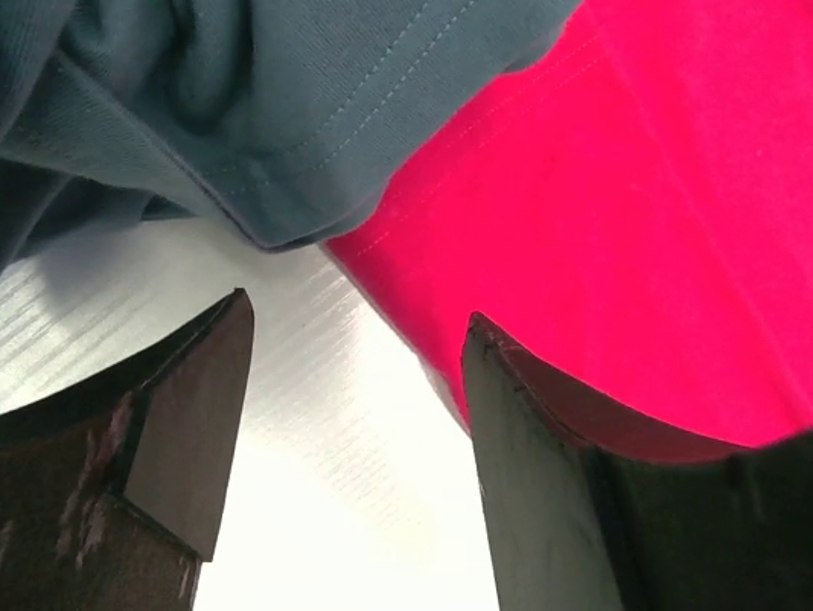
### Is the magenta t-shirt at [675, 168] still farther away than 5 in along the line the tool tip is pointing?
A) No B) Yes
A) No

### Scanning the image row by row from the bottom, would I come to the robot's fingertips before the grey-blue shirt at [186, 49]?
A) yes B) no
A) yes

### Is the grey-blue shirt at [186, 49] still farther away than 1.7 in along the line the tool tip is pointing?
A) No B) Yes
A) No

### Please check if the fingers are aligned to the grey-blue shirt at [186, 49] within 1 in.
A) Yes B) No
B) No

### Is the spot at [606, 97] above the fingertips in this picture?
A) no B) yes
B) yes

